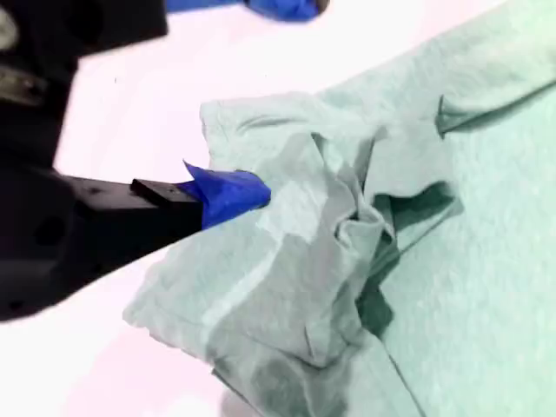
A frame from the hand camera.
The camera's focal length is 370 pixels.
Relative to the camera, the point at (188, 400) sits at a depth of 0.15 m.
